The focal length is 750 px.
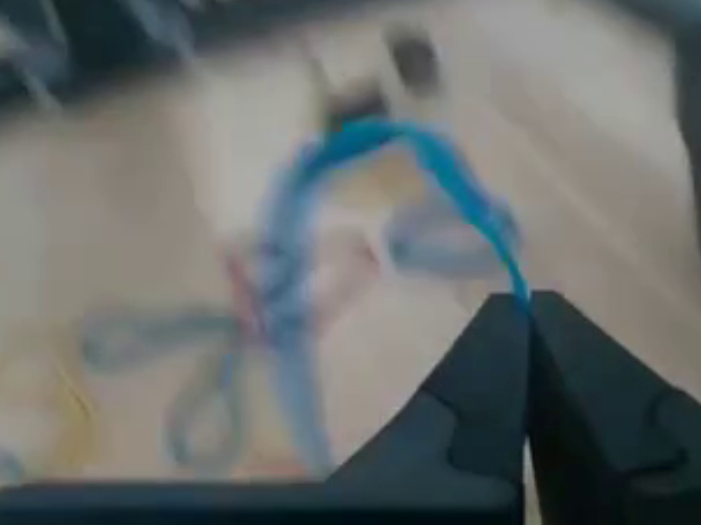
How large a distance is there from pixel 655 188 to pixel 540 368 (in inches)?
13.40

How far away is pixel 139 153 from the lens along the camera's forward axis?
1.675 feet

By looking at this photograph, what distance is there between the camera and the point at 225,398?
34.1 centimetres

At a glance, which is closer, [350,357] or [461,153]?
[350,357]

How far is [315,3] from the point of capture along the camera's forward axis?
2.058 feet

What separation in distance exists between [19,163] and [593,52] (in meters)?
0.399

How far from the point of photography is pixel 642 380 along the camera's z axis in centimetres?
7.4

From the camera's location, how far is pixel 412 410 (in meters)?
0.071

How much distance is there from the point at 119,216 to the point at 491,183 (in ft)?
0.718

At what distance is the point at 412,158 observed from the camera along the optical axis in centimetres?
44.9

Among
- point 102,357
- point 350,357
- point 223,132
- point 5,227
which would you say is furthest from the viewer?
point 223,132

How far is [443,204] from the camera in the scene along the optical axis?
1.351ft

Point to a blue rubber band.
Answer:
(348,144)

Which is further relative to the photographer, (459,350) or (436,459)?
(459,350)

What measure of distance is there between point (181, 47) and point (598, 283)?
39.8cm

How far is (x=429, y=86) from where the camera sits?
510 mm

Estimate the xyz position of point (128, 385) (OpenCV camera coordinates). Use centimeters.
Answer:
(-9.8, 5.4, 35.9)

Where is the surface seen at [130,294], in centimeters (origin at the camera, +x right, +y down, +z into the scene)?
(-11.1, 1.6, 40.6)
